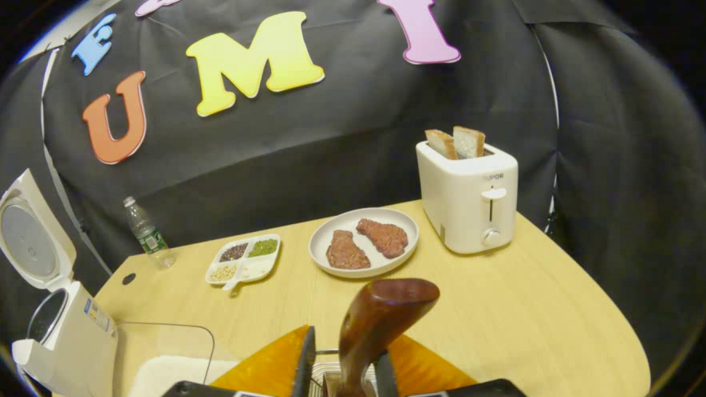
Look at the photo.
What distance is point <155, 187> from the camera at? 623 mm
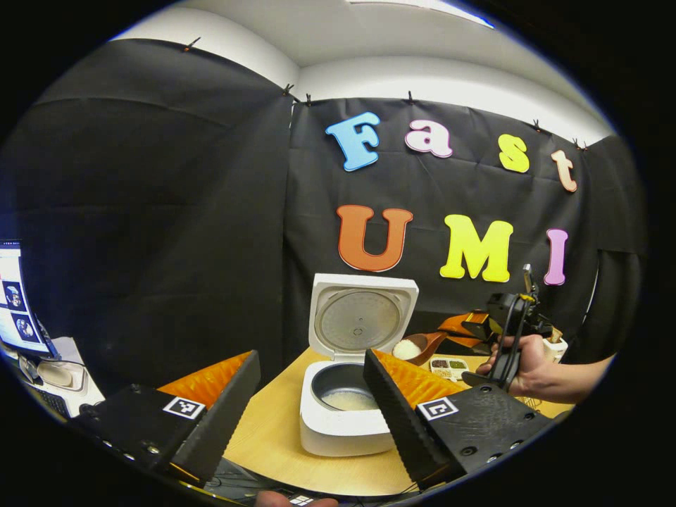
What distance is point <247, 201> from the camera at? 845 mm
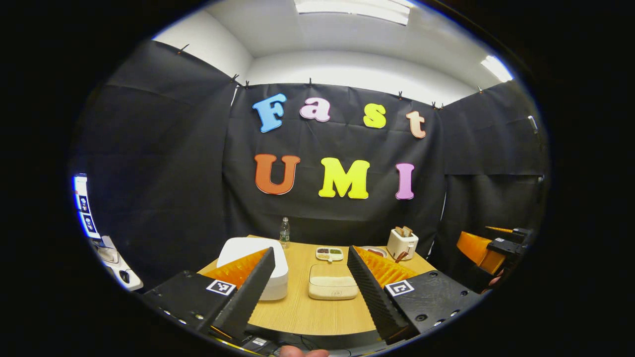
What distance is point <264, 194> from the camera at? 1085 mm
